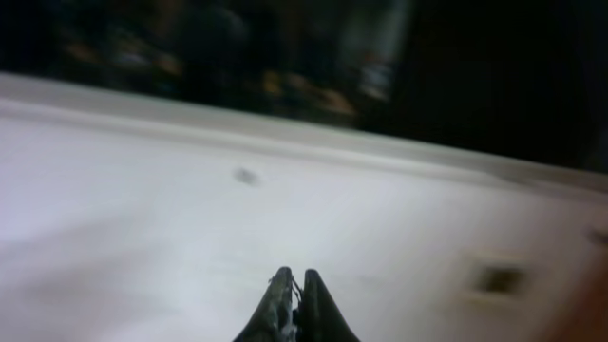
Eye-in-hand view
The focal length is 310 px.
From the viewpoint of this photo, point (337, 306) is 0.481 metres away.
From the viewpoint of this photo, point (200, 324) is 0.461 metres away.
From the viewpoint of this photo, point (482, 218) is 0.437 metres away.
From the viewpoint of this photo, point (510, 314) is 0.542 metres away.
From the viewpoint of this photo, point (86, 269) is 0.394 metres away.
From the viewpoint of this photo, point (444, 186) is 0.405 metres away.
